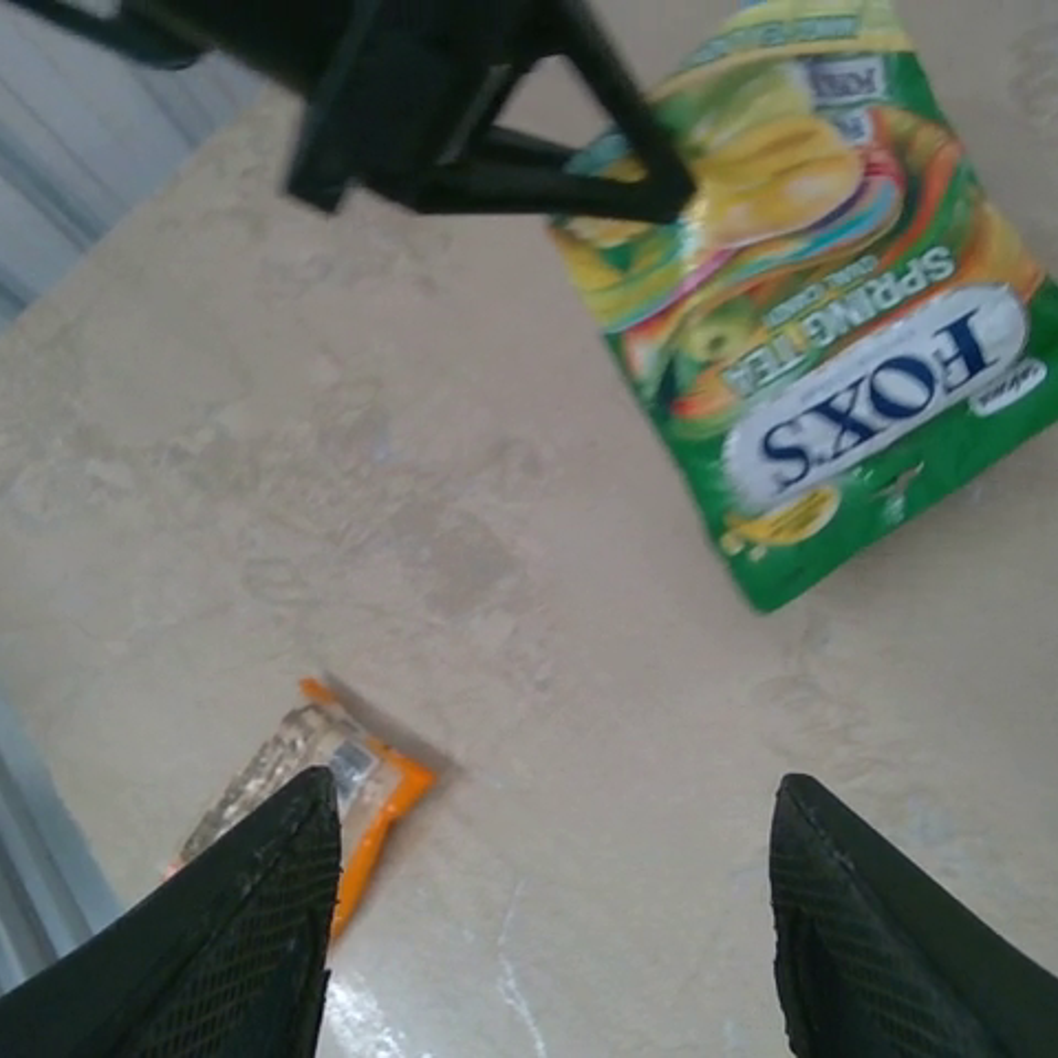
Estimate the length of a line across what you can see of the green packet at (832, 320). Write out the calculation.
Physical span ≈ 14.9 cm
Opposite edges: (673, 78), (947, 494)
Apparent span = √((947 − 673)² + (494 − 78)²) = 498 px
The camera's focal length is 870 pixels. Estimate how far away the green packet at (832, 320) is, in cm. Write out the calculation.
Depth = focal length × physical span ÷ apparent span = 870 × 14.9 ÷ 498 = 26.0 cm
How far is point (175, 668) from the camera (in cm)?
40.1
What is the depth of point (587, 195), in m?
0.234
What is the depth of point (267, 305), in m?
0.503
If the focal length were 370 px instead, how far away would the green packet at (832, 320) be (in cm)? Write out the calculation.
Depth = focal length × physical span ÷ apparent span = 370 × 14.9 ÷ 498 = 11.1 cm
